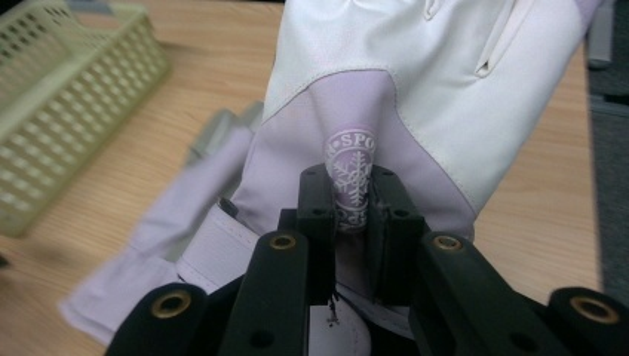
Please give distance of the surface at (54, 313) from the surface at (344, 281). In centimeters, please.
Around 29.6 cm.

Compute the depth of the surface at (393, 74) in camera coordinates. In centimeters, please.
Around 9.6 cm.

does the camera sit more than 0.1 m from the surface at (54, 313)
Yep.

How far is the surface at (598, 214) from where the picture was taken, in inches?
Around 35.8 in.

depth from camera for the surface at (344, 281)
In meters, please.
Around 0.095 m.

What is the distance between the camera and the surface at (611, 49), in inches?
Around 49.8 in.

